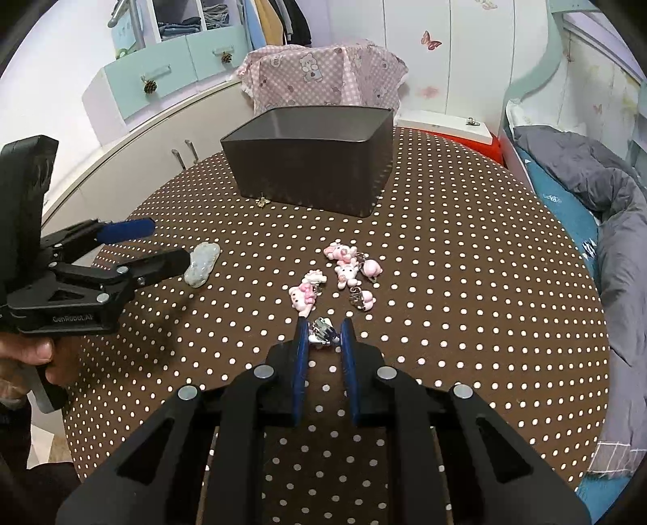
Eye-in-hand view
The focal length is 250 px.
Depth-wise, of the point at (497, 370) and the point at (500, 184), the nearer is the point at (497, 370).
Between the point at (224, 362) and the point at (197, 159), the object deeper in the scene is the point at (197, 159).
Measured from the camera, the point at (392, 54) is 95.8cm away.
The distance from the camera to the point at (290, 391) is 6.8cm.
